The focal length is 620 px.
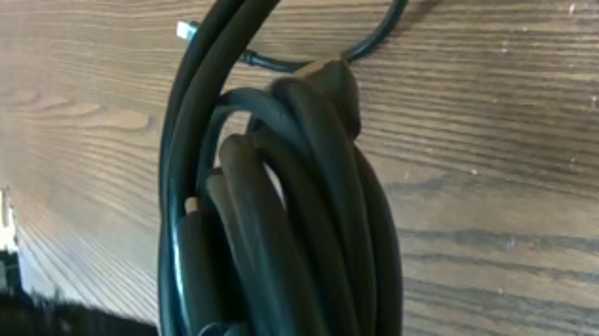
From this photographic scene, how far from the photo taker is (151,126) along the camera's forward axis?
0.420m

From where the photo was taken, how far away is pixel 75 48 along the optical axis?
1.715 ft

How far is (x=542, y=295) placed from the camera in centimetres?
19.0

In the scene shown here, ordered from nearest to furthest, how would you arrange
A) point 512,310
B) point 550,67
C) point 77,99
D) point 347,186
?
point 347,186 → point 550,67 → point 512,310 → point 77,99

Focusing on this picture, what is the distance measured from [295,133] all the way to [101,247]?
1.603 ft

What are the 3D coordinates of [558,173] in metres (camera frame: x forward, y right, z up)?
(0.181, 0.078, -0.002)

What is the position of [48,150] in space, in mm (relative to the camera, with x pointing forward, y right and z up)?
(632, -247, 16)

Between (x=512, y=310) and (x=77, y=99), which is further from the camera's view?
(x=77, y=99)

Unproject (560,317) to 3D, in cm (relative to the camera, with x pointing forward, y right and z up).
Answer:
(18.5, 8.2, -4.7)

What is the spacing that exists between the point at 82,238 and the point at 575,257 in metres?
0.492

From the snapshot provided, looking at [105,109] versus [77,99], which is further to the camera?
[77,99]

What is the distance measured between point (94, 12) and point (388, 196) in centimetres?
32.5

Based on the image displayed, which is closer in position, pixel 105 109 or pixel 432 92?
pixel 432 92

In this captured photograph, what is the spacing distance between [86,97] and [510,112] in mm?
402

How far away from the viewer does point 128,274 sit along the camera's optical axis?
1.625 feet

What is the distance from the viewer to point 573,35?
17.2 cm

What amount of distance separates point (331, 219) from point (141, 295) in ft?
1.405

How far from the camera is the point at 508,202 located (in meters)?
0.197

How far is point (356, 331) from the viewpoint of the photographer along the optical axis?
2.85 inches

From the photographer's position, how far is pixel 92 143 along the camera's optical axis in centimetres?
52.2

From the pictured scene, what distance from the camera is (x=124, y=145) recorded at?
463 mm

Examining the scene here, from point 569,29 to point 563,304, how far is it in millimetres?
83

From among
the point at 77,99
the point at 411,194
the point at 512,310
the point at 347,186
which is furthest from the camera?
the point at 77,99
